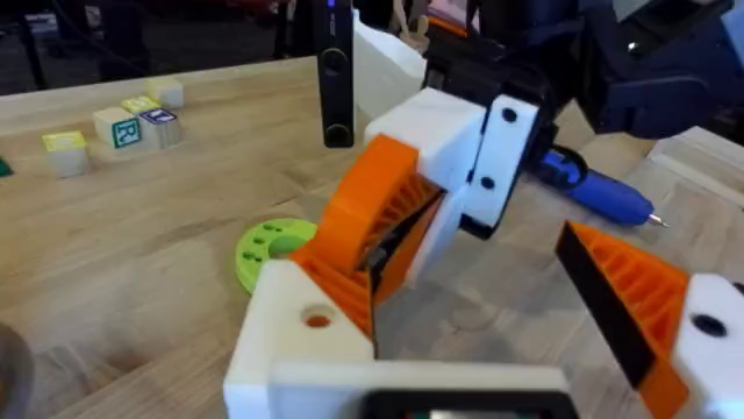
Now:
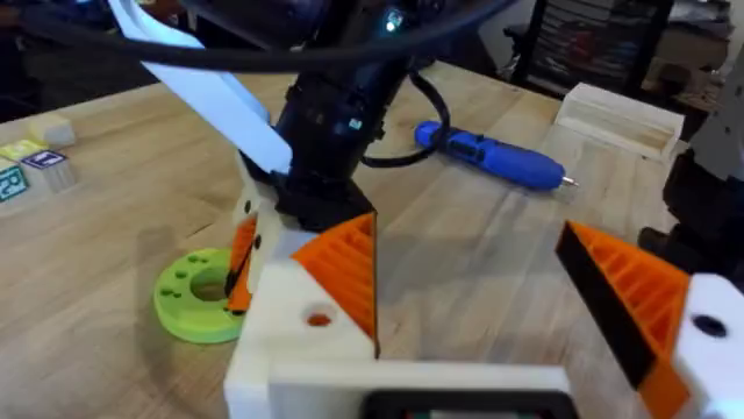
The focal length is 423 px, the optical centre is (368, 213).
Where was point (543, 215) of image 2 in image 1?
hidden
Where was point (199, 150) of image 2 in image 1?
[289, 130]
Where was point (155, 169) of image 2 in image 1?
[248, 140]
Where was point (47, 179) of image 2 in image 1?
[158, 134]
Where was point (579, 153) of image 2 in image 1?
[671, 193]
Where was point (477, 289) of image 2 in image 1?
[542, 310]
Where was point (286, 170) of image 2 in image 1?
hidden
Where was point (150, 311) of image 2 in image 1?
[230, 267]
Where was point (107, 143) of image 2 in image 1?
[210, 111]
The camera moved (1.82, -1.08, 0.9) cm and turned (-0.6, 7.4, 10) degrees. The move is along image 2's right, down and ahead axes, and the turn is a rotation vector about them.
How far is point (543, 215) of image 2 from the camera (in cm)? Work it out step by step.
Same point in image 1: hidden, so can't triangulate
Depth by eye ≈ 51.1 cm
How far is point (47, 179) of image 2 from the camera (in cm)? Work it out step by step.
Same point in image 1: (158, 134)
Lens distortion: small
Corrected for the turn = (158, 134) rotated by (0.6, -7.4, -10) degrees = (72, 169)
Parallax in x = 72 - 47 = 25 px
Pixels from centre = 72 - 368 = -296 px
Depth = (focal length · move right - pixels from centre · move ahead) / parallax = (423 · 1.82 - (-296) · 0.9) / 25 = (769.86 - (-266.4)) / 25 = 1036.26 / 25 = 41.5 cm
